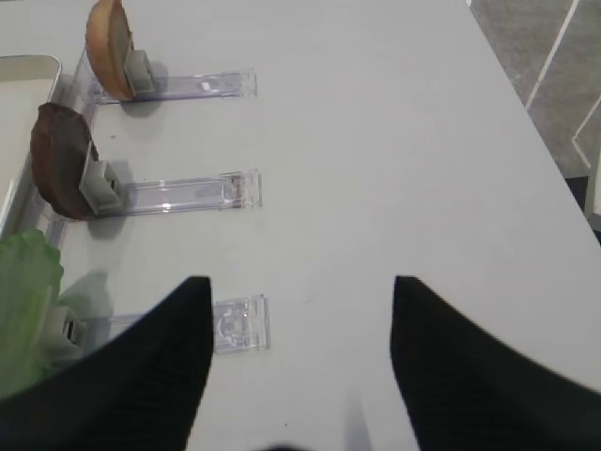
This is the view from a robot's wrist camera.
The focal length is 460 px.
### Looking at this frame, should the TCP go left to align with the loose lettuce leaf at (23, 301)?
Yes.

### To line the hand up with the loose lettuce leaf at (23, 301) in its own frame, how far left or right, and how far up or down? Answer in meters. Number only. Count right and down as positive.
(-0.166, 0.083)

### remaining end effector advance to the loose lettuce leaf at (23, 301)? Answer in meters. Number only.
0.134

